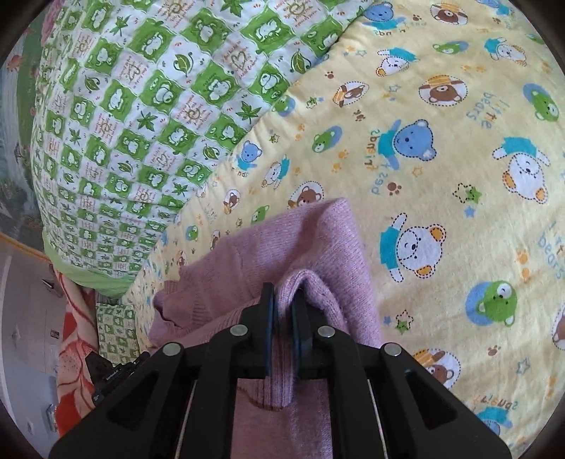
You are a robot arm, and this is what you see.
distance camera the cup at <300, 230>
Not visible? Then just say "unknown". unknown
Estimate how far the spot at <174, 137> lies from the spot at <330, 363> in the physical scene. About 0.269 m apart.
Point to the yellow quilt, then give the depth in m. Not visible? Then just say "unknown". <441, 176>, 0.083 m
